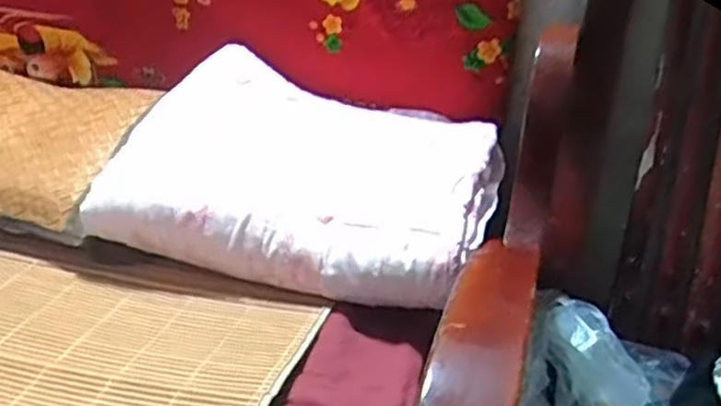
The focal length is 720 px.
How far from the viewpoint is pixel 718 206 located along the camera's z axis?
93.1cm

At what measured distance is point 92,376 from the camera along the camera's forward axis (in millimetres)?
672

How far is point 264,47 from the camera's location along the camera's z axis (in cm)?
107.2

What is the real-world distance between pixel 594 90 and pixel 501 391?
2.195 feet

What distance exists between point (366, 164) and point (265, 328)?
263 millimetres

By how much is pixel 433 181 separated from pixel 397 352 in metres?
0.208

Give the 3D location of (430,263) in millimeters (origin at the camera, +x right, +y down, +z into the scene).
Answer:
(71, 62, 736)

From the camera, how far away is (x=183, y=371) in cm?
67.1

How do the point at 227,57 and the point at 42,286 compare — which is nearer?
the point at 42,286

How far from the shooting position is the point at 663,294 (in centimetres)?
93.5

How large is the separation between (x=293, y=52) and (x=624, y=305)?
1.965 ft

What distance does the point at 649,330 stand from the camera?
1.009 meters

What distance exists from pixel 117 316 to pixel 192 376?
15.3cm

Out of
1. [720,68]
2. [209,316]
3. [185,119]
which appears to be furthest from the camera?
[720,68]

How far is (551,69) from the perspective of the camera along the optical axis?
3.039 ft

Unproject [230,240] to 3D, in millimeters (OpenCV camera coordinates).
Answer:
(-141, 41, 785)

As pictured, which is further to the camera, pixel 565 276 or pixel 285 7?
pixel 565 276

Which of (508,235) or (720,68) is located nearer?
(508,235)

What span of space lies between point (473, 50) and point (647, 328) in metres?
0.460

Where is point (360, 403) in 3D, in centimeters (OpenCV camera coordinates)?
(0.0, 18.7, 67.0)

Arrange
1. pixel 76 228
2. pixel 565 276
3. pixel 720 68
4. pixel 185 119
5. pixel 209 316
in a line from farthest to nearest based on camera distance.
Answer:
pixel 565 276 > pixel 720 68 > pixel 185 119 > pixel 76 228 > pixel 209 316

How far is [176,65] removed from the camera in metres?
1.114

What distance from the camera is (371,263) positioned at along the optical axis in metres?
0.750
